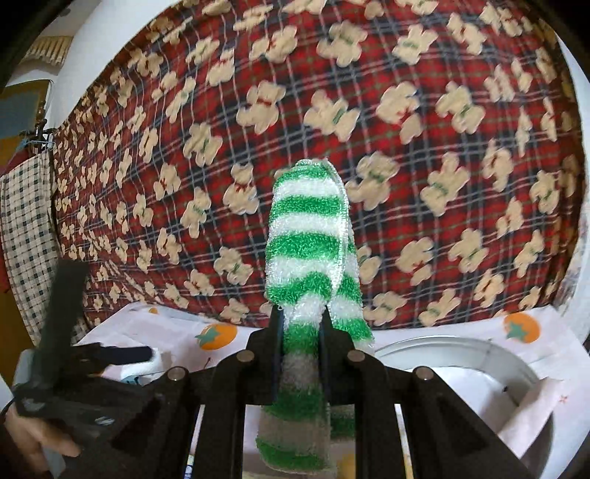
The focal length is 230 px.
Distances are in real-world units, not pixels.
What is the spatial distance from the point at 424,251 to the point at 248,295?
298mm

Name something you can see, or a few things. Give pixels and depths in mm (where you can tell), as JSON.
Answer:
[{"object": "green-and-white striped sock", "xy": [306, 236], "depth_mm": 128}, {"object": "checked cloth", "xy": [26, 228]}]

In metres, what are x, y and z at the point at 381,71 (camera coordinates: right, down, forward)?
(0.110, -0.238, 0.209)

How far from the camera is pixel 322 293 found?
108 mm

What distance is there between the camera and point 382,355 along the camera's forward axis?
245 mm

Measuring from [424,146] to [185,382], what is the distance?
31.8 cm

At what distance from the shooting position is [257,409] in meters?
0.250

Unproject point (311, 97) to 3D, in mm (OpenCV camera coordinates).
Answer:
(18, -207, 248)

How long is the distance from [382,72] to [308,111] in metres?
0.117

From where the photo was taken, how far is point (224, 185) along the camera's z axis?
32.0 centimetres

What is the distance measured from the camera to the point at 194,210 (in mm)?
349

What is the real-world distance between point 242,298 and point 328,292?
31.8 centimetres

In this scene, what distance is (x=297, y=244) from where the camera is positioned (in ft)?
0.415

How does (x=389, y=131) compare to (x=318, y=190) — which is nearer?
(x=318, y=190)

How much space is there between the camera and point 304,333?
0.095m

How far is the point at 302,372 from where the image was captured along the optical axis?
8.4cm

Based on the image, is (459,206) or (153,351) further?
(459,206)

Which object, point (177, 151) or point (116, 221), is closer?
point (177, 151)
